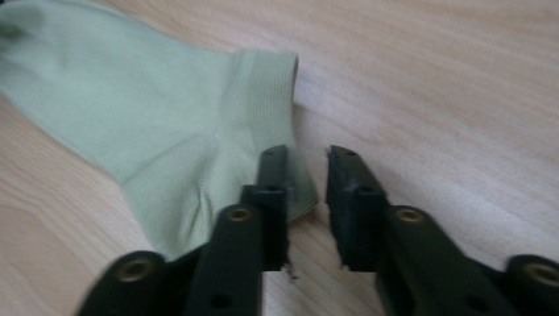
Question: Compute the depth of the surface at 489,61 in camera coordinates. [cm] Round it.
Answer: 13 centimeters

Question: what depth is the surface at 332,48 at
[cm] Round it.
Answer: 14 centimeters

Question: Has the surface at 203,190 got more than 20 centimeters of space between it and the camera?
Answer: Nope

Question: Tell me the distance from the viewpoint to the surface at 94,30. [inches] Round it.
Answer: 6 inches

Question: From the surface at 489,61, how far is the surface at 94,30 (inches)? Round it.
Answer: 8 inches

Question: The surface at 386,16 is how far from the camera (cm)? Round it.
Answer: 14 centimeters

